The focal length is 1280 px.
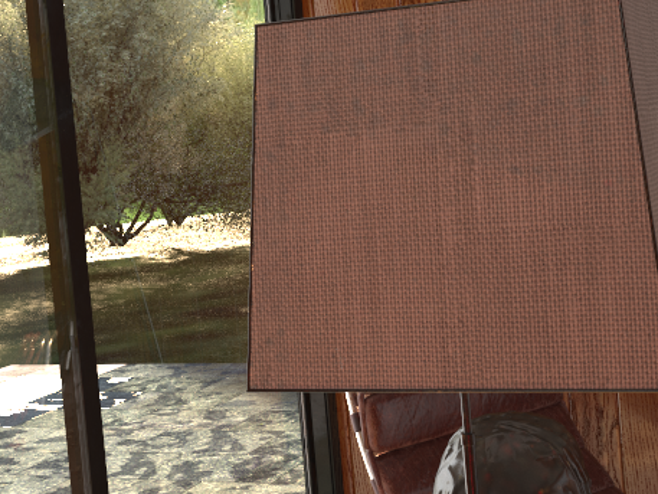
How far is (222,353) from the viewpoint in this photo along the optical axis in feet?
9.73

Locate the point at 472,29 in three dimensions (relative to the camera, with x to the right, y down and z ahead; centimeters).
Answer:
(10, -15, 89)

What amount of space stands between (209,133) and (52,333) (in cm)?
82

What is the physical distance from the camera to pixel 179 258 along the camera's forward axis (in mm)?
2799

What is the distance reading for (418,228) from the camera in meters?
0.91

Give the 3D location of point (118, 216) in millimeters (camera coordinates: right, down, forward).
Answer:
(-425, -62, 2579)

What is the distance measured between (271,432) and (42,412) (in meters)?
1.02

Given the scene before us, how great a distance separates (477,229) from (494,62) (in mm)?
117

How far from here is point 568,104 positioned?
86 cm

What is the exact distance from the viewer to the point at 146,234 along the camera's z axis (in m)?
2.68

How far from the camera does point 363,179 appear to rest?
925mm

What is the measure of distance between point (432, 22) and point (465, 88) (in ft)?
0.18

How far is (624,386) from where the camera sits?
2.81 ft

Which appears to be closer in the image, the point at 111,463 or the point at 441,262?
the point at 441,262

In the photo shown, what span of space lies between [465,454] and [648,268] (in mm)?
200

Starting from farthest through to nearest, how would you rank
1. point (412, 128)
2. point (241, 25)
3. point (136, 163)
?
point (241, 25) > point (136, 163) > point (412, 128)

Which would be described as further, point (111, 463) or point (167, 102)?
point (167, 102)

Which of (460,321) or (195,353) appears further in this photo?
(195,353)

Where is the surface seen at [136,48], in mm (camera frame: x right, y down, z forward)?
(-406, -418, 2666)

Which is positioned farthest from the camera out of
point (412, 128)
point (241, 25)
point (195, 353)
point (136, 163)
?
point (241, 25)

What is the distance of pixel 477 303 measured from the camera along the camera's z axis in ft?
2.94

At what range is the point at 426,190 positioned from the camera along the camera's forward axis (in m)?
0.91

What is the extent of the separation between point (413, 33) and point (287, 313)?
0.23 m
